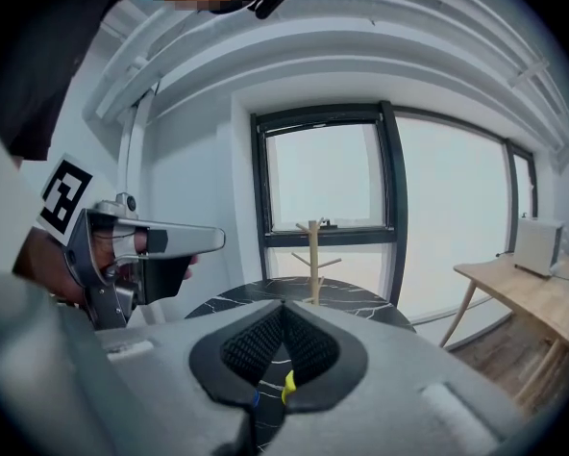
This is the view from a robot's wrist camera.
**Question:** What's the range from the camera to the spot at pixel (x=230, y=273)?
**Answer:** Roughly 74.4 centimeters from the viewpoint.

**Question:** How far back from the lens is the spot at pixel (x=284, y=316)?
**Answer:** I'd estimate 9.8 centimeters.

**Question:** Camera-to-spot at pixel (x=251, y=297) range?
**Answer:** It's roughly 61.0 centimeters from the lens.

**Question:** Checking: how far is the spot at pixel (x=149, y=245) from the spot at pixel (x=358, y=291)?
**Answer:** It comes to 70.7 centimeters.

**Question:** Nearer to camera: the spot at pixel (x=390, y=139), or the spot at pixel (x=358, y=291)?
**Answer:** The spot at pixel (x=358, y=291), it seems.

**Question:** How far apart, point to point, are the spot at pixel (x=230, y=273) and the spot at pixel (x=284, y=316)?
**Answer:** Around 73.4 centimeters, point to point.

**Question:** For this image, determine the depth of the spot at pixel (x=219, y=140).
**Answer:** 66.1 centimeters from the camera.

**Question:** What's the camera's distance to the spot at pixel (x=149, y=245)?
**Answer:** It's 9.8 centimeters away.

